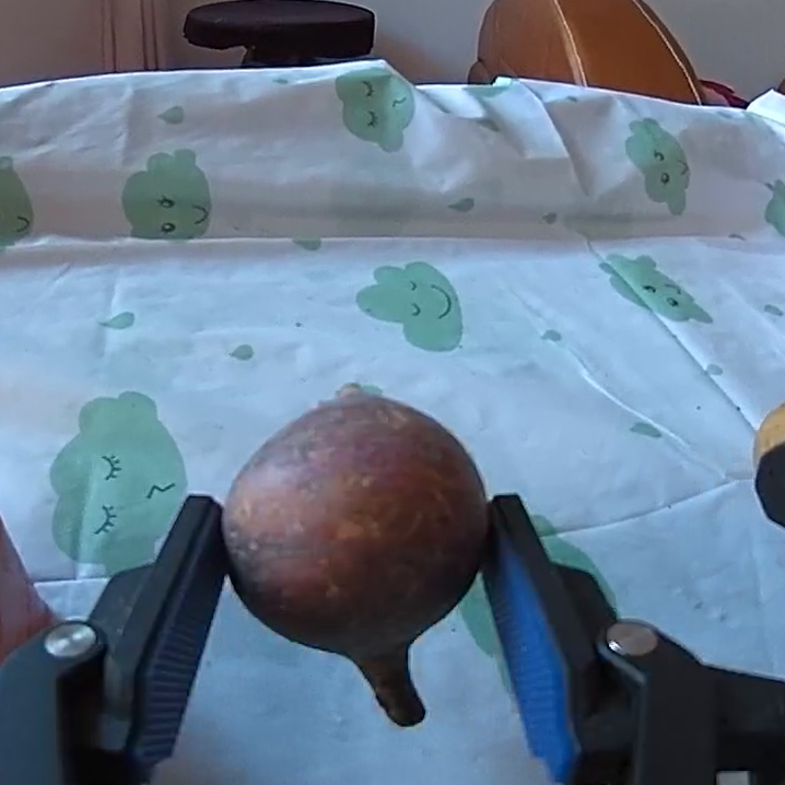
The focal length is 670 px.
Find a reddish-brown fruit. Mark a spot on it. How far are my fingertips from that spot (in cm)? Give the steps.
Where the fingertips would meet: pixel (350, 516), depth ≈ 13.1 cm
Reddish-brown fruit: pixel (355, 519), depth ≈ 9.6 cm
Ahead = object depth − fingertip depth = 9.6 − 13.1 = -3.5 cm
Right of the fingertips ≈ 0.1 cm
Down from the fingertips ≈ -0.9 cm
Total distance = √(ahead² + right² + down²) = √((-3.5)² + 0.1² + (-0.9)²) = 3.6 cm
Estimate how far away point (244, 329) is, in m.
0.26
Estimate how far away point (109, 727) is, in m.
0.07
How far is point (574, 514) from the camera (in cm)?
19.3
